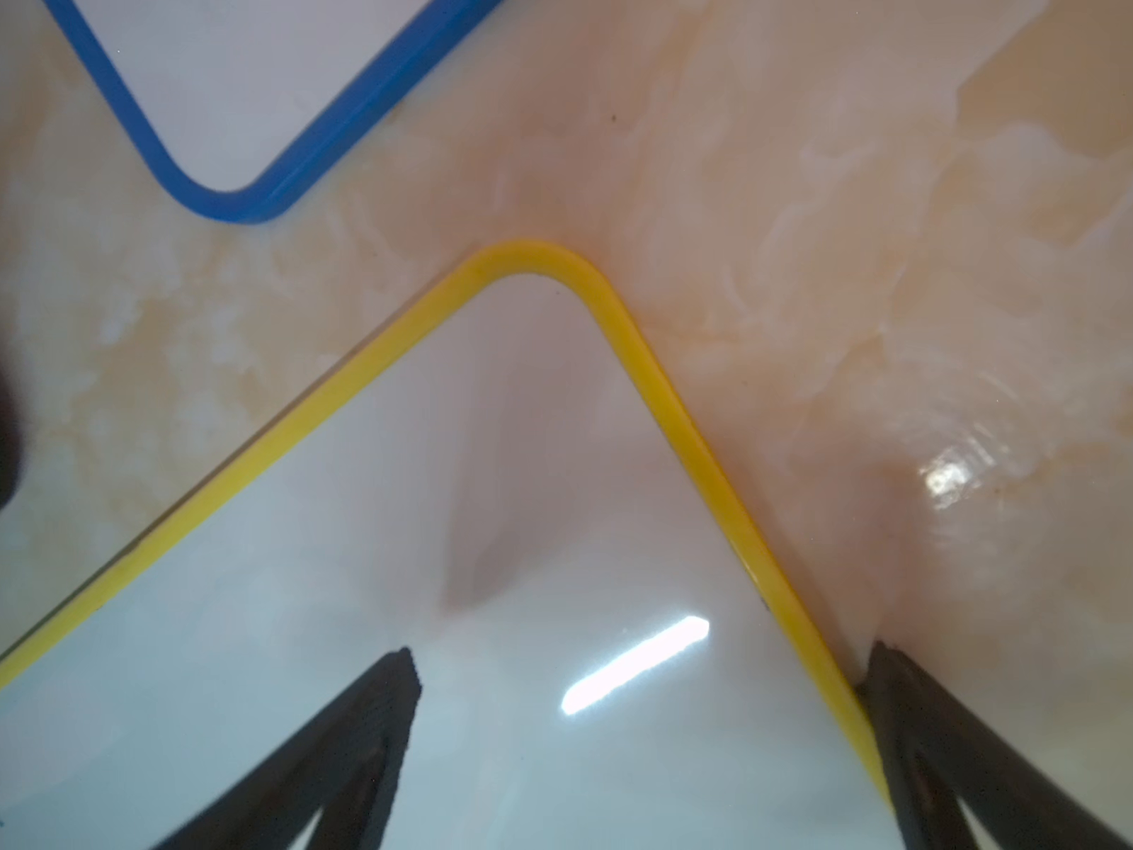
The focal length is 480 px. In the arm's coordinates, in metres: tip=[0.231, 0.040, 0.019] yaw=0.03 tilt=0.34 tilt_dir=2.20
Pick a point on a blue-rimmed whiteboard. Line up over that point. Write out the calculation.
Blue-rimmed whiteboard: pixel (244, 90)
Where the gripper would land: (645, 645)
Offset right in the image ≈ -0.084 m
Offset up in the image ≈ 0.110 m
Image right, in the arm's axes = (cos(yaw), sin(yaw)) = (cos(0.03), sin(0.03)) = (1.000, 0.030)
Image up, in the arm's axes = (-sin(yaw), cos(yaw)) = (-0.030, 1.000)
Move = offset right × image right + offset up × image up = -0.084 × (1.000, 0.030) + 0.110 × (-0.030, 1.000) = (-0.087, 0.107) m
New position = tip + move = (0.231, 0.040) + (-0.087, 0.107) = (0.144, 0.147) m
Distance to move = √((-0.087)² + 0.107²) = 0.138 m
Lined up before the move (within 0.02 m)? 0.138 ≥ 0.02, so no
